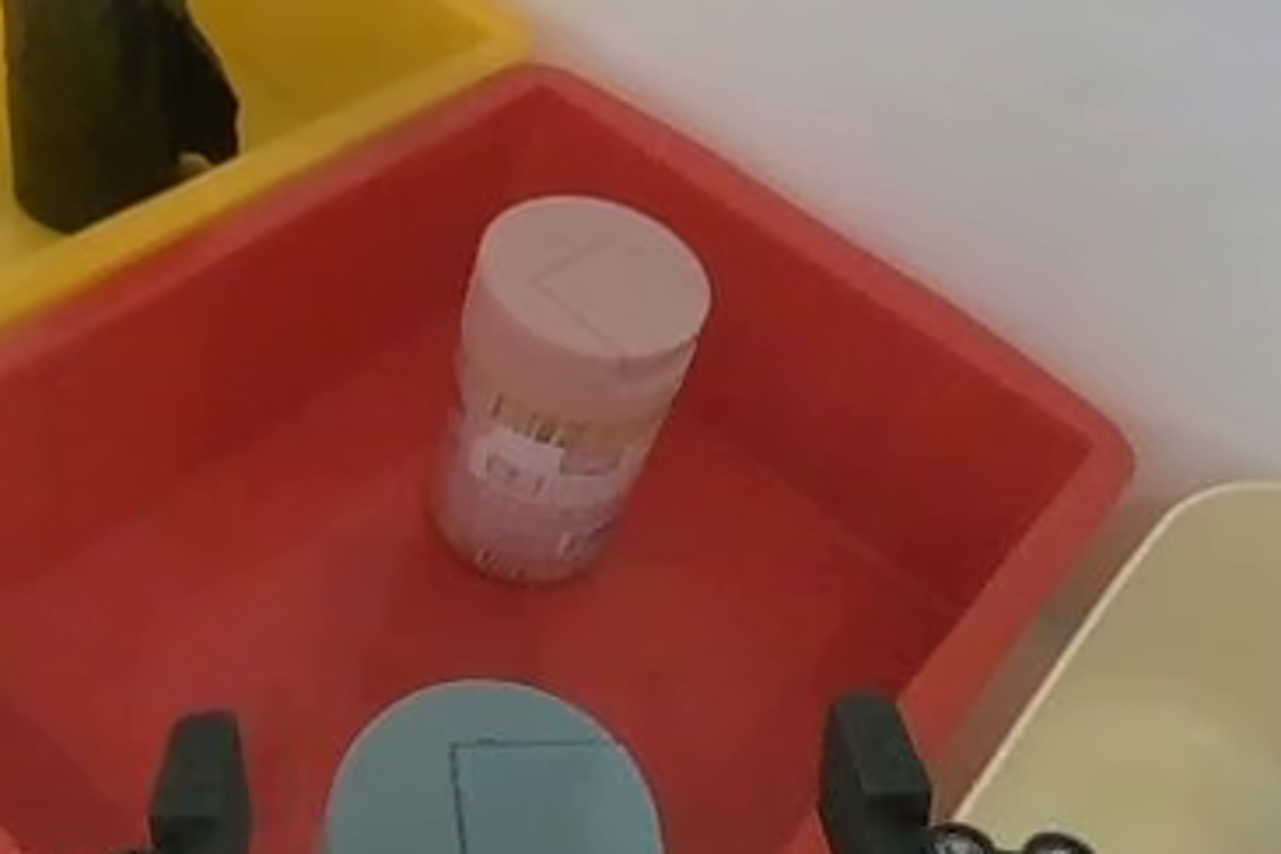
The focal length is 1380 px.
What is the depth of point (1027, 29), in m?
0.30
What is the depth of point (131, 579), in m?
0.31
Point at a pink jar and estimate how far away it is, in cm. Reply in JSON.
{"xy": [586, 302], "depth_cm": 27.8}
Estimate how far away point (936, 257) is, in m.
0.34
